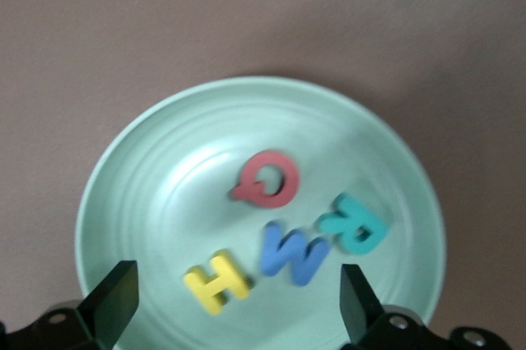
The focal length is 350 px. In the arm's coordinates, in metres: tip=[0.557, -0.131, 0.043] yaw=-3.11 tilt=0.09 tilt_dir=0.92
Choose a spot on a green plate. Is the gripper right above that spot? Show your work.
Green plate: at (135, 191)
Going straight down, the gripper lands at: (248, 242)
Gap right in the picture ≈ -0.065 m
Gap up in the picture ≈ 0.033 m
Picture right, in the arm's axes = (cos(yaw), sin(yaw)) = (cos(-3.11), sin(-3.11)) = (-1.000, -0.032)
Picture up, in the arm's axes = (-sin(yaw), cos(yaw)) = (0.032, -1.000)
Move = gap right · picture right + gap up · picture up = -0.065 · (-1.000, -0.032) + 0.033 · (0.032, -1.000) = (0.066, -0.031) m
Goal = tip + move = (0.557, -0.131) + (0.066, -0.031) = (0.623, -0.162) m
Length of the move = √(0.066² + (-0.031)²) = 0.073 m
Lined up (within 0.02 m)? 0.073 ≥ 0.02, so no
